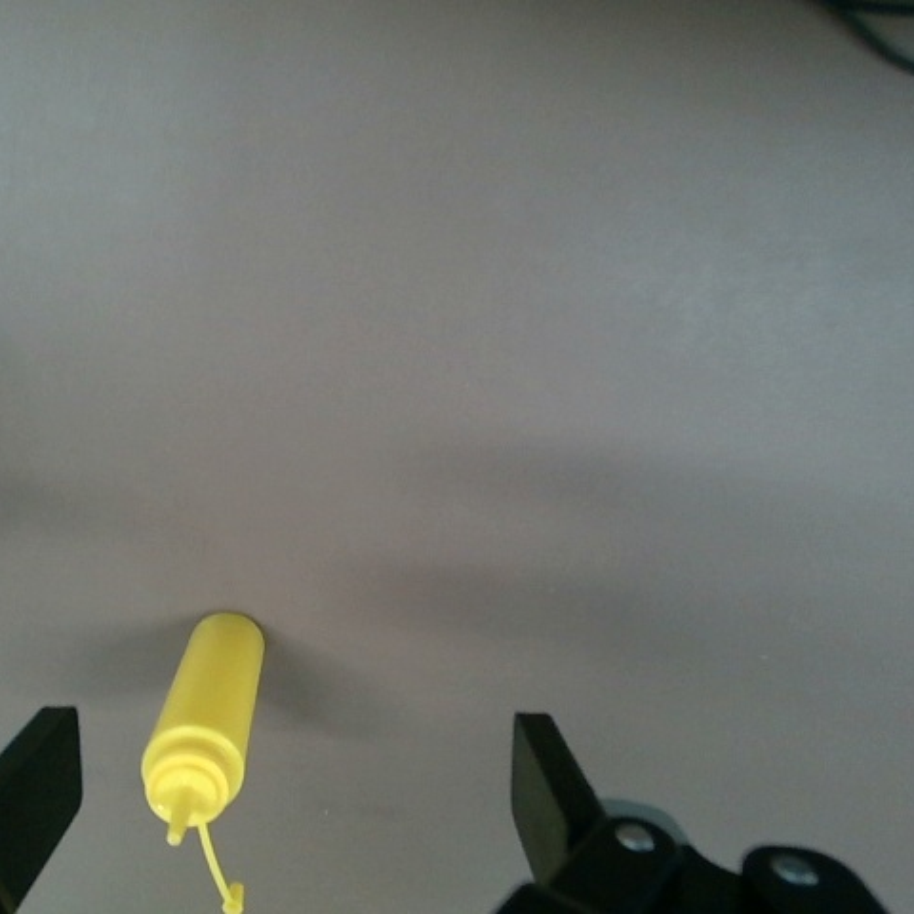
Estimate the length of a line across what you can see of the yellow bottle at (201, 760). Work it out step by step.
True size ≈ 4.8 cm
Edge pixels: (144, 755), (246, 764)
Apparent size = √((246 − 144)² + (764 − 755)²) = 102 px
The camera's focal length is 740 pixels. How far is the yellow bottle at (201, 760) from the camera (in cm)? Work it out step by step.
Distance = focal length × true size ÷ apparent size = 740 × 4.8 ÷ 102 = 34.8 cm
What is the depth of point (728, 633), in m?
0.487
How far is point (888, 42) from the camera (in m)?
0.407
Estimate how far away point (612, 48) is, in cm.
40.5
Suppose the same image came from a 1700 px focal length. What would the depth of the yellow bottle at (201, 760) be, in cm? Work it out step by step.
Distance = focal length × true size ÷ apparent size = 1700 × 4.8 ÷ 102 = 80.0 cm
